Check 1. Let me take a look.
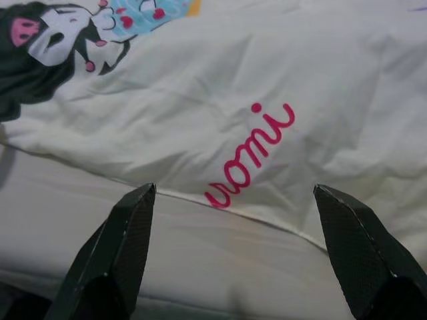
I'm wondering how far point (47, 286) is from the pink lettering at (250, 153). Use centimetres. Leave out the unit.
21.2
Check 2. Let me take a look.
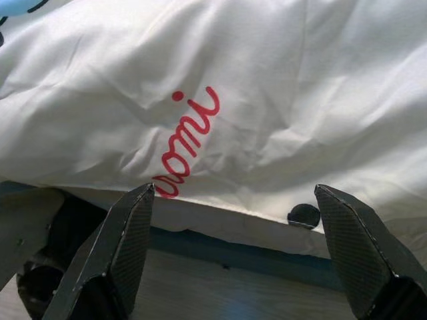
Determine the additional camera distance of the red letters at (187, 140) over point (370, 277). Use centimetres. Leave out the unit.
11.1
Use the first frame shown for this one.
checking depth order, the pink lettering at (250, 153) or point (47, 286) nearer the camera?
pink lettering at (250, 153)
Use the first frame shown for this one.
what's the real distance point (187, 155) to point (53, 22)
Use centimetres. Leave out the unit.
23.4
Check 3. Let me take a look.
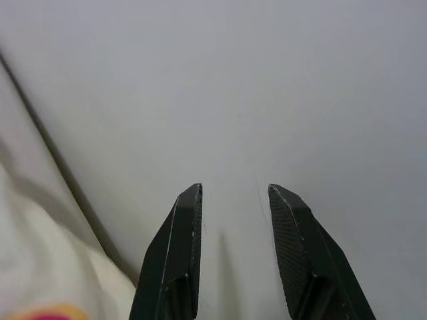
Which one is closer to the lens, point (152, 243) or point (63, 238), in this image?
point (152, 243)
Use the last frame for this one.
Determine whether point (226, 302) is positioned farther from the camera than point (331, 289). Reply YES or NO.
YES
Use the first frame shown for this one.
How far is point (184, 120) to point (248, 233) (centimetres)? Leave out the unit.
10.1
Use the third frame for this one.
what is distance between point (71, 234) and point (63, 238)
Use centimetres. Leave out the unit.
1.2
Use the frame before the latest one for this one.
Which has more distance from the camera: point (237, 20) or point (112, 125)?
point (112, 125)
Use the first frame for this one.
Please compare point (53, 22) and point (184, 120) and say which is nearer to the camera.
point (184, 120)
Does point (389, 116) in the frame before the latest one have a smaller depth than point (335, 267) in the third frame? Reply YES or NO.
NO
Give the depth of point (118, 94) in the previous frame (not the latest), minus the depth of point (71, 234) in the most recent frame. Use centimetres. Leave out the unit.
-2.7
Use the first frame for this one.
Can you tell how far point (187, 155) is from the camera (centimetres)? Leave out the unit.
21.7
